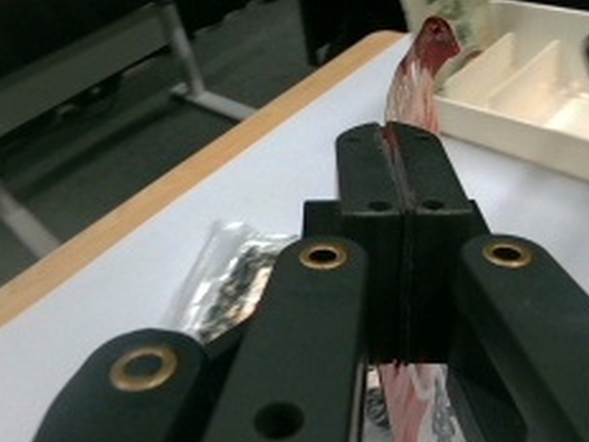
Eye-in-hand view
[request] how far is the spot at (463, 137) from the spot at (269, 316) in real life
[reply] approx. 50.4 cm
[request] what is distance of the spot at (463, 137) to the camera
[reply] approx. 53.1 cm
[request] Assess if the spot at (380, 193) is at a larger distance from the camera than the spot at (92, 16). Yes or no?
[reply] no
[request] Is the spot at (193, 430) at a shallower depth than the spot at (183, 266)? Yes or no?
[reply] yes
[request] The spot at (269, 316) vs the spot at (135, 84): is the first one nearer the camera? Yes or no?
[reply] yes
